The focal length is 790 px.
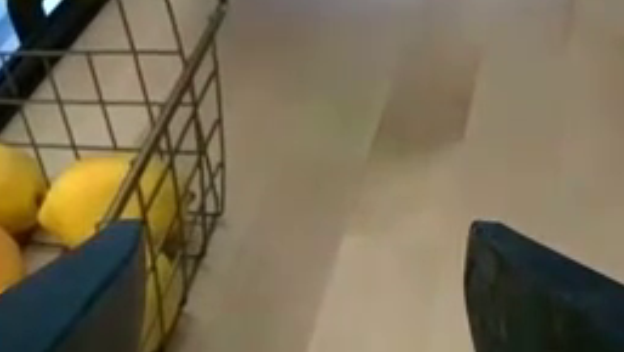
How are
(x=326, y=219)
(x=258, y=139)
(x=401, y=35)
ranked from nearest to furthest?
(x=326, y=219)
(x=258, y=139)
(x=401, y=35)

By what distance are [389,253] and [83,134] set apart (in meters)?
0.211

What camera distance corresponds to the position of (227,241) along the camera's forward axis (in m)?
0.391

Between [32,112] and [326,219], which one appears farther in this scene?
[32,112]

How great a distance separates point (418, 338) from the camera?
33.5 cm

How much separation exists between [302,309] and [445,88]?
0.165m

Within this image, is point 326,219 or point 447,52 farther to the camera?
point 447,52

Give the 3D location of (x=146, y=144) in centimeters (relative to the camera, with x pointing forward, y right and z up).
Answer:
(26.4, -5.7, 1.1)

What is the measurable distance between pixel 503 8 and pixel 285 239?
21.9cm

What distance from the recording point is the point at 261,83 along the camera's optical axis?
0.479 meters

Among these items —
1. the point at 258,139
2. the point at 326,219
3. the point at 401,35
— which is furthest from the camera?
the point at 401,35

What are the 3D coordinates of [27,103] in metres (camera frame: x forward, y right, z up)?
(0.492, -0.184, 0.047)

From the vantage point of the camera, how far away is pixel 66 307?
75 mm

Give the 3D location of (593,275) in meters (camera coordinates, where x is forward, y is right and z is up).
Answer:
(0.091, 0.031, -0.011)

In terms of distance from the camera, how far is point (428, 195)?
39.3 cm

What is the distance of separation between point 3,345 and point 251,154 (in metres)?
0.370

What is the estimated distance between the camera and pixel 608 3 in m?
0.482

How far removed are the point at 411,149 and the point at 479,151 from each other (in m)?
0.034

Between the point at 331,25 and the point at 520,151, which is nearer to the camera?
the point at 520,151

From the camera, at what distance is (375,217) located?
1.270 feet

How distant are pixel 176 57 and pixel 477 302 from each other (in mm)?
436

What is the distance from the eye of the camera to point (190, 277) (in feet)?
1.229

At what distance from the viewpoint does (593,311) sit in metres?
0.080
